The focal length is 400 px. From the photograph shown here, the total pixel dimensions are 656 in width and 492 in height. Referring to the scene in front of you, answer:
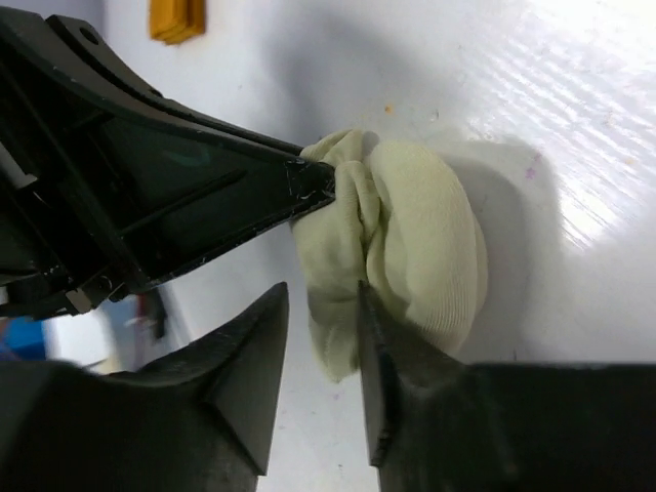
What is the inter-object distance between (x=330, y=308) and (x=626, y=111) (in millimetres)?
106

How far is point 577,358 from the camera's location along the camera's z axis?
103 mm

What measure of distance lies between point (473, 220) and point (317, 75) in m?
0.11

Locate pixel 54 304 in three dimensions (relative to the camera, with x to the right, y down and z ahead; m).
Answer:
(-0.098, 0.021, 0.139)

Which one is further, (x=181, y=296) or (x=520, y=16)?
(x=181, y=296)

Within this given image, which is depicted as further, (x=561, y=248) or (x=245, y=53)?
(x=245, y=53)

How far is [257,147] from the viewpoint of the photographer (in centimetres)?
14.0

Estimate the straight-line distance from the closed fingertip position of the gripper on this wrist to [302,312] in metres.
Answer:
0.07

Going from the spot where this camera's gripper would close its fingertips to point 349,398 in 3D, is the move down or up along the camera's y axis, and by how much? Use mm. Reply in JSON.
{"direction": "down", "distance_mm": 53}

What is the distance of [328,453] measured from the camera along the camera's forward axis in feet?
0.68

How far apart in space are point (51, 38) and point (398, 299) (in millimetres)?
137

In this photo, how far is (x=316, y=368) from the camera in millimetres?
206

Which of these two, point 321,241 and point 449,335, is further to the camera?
point 321,241

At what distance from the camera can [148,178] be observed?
0.471ft

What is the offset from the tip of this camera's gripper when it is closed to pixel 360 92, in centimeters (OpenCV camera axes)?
(1.4, -7.6, 0.5)

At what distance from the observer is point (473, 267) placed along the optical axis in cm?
10.2

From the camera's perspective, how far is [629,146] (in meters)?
0.09

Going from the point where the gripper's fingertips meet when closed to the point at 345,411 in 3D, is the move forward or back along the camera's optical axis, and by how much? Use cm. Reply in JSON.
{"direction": "forward", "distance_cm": 4.1}

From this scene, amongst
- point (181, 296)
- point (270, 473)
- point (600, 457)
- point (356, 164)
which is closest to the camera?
point (600, 457)

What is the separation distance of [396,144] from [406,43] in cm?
4.4

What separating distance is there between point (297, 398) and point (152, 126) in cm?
16.3

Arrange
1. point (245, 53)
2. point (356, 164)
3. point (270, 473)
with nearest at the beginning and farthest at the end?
point (270, 473), point (356, 164), point (245, 53)

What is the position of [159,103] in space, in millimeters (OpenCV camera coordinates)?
(-62, -50, 141)

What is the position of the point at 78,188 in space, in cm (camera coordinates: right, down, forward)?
(-8.7, -1.9, 13.5)

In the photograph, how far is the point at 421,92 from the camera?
131 mm

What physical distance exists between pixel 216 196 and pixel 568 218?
0.11m

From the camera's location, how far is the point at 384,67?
14.2 cm
